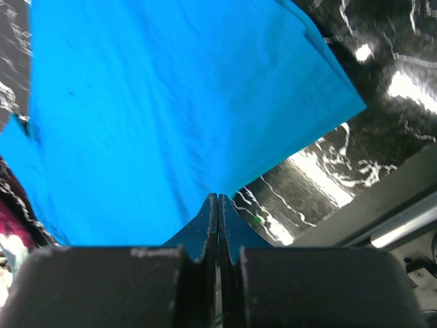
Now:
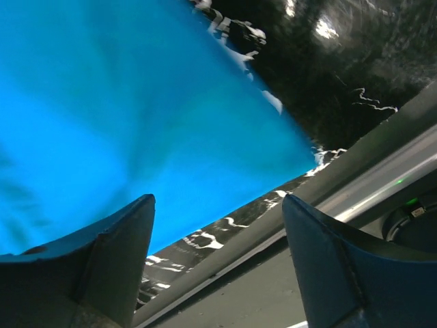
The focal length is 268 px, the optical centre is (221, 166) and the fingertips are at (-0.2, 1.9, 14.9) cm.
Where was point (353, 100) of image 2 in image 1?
[399, 128]
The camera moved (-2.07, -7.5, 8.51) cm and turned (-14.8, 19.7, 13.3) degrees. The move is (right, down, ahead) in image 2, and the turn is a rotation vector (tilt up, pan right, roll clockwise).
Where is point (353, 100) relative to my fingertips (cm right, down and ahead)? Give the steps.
Match in image 1: (399, 128)
Lens distortion: small
Corrected for the turn = (399, 128) rotated by (14.8, -19.7, -13.3) degrees = (277, 36)
Shift in x = 277 - 353 = -76 px
Pixels from centre = 277 - 221 = 56 px
Depth = (focal length * move right - pixels from centre * move ahead) / shift = (268 * (-2.07) - 56 * 8.51) / (-76) = (-554.76 - 476.56) / (-76) = -1031.32 / (-76) = 13.6 cm
Right of the camera = (x - centre x) * depth / focal length = (353 - 221) * 13.6 / 268 = 6.7 cm
Down from the camera = (y - centre y) * depth / focal length = (100 - 166) * 13.6 / 268 = -3.3 cm
From the fingertips = (right, down, depth) - fingertips = (6.7, -3.3, 13.6) - (-0.2, 1.9, 14.9) = (6.9, -5.2, -1.3) cm
Would closing now pinch that exact spot? no
